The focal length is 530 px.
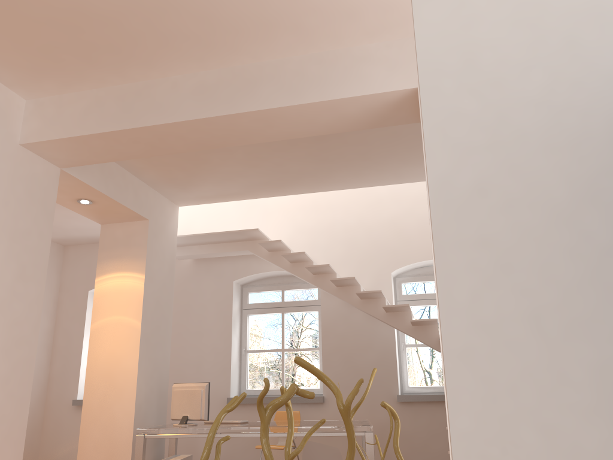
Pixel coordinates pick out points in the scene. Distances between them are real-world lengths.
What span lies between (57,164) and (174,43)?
173cm

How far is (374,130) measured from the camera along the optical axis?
499 cm

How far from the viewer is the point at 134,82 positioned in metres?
4.16

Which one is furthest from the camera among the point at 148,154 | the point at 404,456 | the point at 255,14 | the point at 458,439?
the point at 404,456

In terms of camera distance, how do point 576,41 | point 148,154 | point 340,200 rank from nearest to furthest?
point 576,41, point 148,154, point 340,200

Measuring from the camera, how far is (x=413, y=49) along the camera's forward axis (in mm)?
3648

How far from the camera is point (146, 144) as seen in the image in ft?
14.1

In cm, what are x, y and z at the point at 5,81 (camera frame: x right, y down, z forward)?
(-233, -115, 411)

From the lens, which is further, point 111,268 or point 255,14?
point 111,268

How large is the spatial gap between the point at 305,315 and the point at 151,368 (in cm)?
396

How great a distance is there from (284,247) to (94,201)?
2.38 meters

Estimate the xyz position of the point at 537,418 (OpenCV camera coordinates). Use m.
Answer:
(0.29, 0.24, 0.68)

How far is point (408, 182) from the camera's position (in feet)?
20.4

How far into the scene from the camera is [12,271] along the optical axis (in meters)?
4.09

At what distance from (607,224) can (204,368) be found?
7287 millimetres

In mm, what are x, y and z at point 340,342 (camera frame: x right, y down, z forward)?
(455, 1509, 7137)

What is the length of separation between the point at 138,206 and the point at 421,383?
17.8ft

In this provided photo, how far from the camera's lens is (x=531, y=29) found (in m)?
0.83

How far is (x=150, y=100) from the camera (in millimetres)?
4069

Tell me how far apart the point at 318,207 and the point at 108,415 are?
12.7ft

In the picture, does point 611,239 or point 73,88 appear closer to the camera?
point 611,239

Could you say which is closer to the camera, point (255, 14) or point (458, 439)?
point (458, 439)

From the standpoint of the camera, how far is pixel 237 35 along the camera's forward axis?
3628 millimetres
